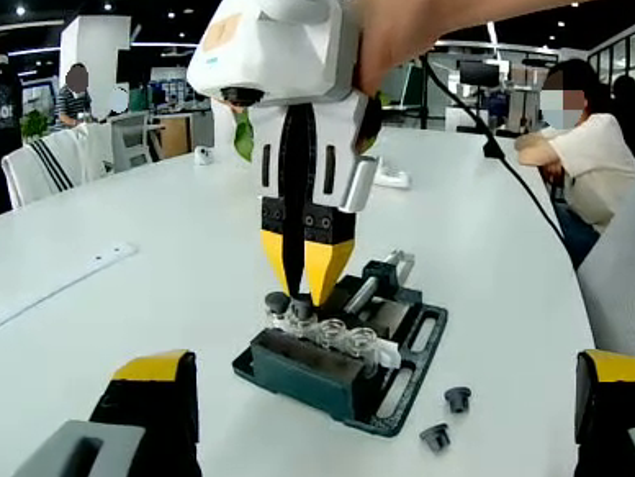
Find the distance between the dark vise at x=315, y=374 and the camera. Answer in mm. Format: JSON
=> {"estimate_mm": 206}
Which one's nearer, the surface at x=346, y=343 or the surface at x=174, y=181? Format: JSON
=> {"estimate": "surface at x=346, y=343"}
Is the gap between the camera and the surface at x=251, y=335 smaller than 700 millimeters? Format: JSON
=> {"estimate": true}
the depth at the dark stopper at x=275, y=305 in mm? Format: JSON
=> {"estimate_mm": 240}
Which of the surface at x=609, y=307 and the surface at x=143, y=143 is at the greater distance from the camera? Format: JSON
=> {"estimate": "surface at x=143, y=143"}
Compute the depth of the surface at x=285, y=123 in camera coordinates. Answer in mm. Format: JSON
=> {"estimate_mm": 207}
From the camera, how far is the surface at x=398, y=377 in mm? Format: JSON
=> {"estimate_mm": 244}
